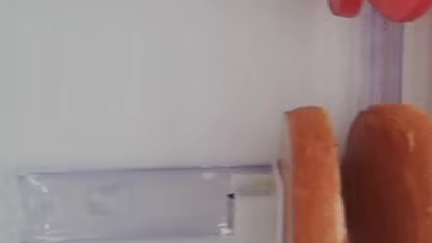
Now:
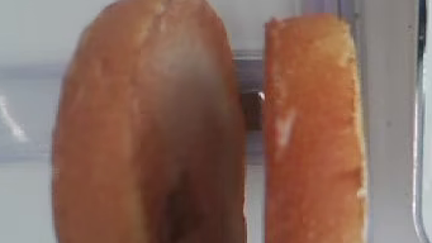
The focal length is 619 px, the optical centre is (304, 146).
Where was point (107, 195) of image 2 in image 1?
[329, 203]
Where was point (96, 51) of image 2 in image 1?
[307, 130]
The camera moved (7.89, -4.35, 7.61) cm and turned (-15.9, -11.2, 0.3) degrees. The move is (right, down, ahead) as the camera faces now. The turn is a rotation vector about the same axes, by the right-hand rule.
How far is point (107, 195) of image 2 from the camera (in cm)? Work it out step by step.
In image 1: (329, 203)
Lens distortion: small
Without the rotation = (329, 203) rotated by (15.9, 11.2, -0.3) degrees = (455, 28)
Shift in x = 455 - 107 = 348 px
Pixels from centre = 455 - 304 = 151 px
Depth = (focal length * move right - pixels from centre * move ahead) / shift = (619 * 7.89 - 151 * 7.61) / 348 = (4883.91 - 1149.11) / 348 = 3734.8 / 348 = 10.7 cm
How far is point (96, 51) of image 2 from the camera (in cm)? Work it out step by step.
In image 1: (307, 130)
Lens distortion: small
Without the rotation = (307, 130) rotated by (15.9, 11.2, -0.3) degrees = (433, -51)
Shift in x = 433 - 96 = 337 px
Pixels from centre = 433 - 304 = 129 px
Depth = (focal length * move right - pixels from centre * move ahead) / shift = (619 * 7.89 - 129 * 7.61) / 337 = (4883.91 - 981.69) / 337 = 3902.22 / 337 = 11.6 cm
